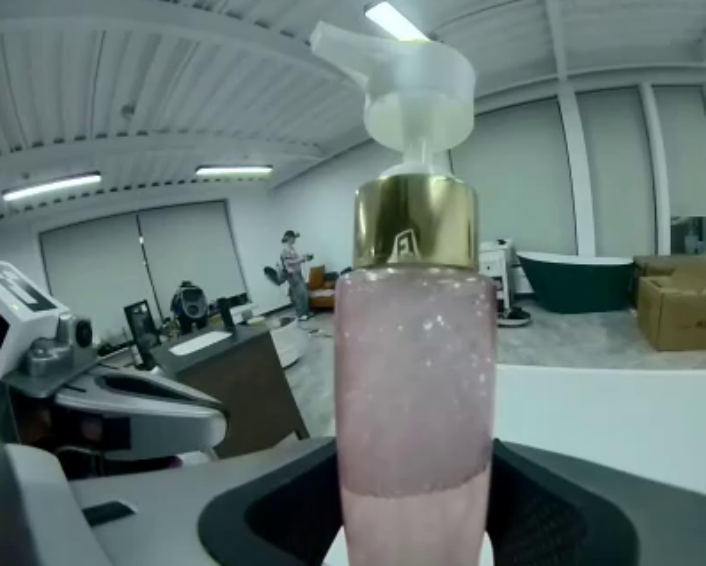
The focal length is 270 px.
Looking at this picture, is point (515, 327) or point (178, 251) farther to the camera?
point (178, 251)

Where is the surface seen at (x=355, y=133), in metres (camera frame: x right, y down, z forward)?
(-0.036, -2.321, 4.022)

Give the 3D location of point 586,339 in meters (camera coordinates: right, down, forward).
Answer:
(1.909, 0.450, 1.652)

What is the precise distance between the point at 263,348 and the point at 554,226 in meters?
3.389

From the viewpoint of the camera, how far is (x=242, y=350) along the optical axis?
1.214 metres

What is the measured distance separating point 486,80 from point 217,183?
509.1 cm

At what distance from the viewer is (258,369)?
4.158 feet

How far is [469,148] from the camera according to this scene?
324.2 centimetres

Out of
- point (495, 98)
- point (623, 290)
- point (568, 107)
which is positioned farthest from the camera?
point (495, 98)

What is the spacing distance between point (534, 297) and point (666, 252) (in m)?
1.738

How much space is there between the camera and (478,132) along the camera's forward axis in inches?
122.24

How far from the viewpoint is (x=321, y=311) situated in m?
5.121

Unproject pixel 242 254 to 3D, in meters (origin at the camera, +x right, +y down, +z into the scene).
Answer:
(-2.346, -0.609, 5.755)

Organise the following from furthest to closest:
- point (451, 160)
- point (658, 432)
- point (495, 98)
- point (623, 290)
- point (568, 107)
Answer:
point (451, 160) → point (495, 98) → point (568, 107) → point (623, 290) → point (658, 432)

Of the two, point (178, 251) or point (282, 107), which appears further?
point (178, 251)

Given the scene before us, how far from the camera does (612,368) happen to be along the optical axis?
1.200 m

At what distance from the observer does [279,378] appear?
1.356 m

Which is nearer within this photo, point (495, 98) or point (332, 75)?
point (332, 75)

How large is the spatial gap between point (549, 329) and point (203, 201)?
618.2cm

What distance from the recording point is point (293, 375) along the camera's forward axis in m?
2.634

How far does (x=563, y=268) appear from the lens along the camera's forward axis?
2.122 m

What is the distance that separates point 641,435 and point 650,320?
1634 millimetres

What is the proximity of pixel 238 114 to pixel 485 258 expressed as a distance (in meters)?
3.416
